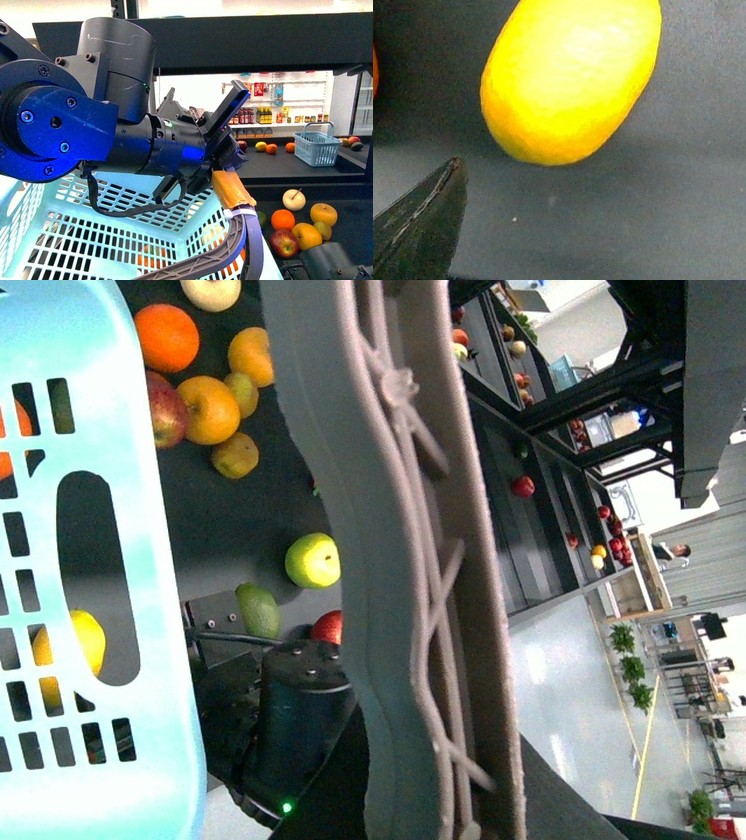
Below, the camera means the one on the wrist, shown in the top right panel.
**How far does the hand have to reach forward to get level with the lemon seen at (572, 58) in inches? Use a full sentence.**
Along where the gripper points, the separation between its tips and the lemon seen at (572, 58) is 1.6 inches.

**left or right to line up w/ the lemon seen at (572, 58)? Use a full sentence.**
Compared with the jaws, the lemon seen at (572, 58) is off to the left.

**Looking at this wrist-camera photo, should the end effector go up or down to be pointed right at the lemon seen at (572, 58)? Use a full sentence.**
For pointing at the lemon seen at (572, 58), the required shift in the wrist image is up.

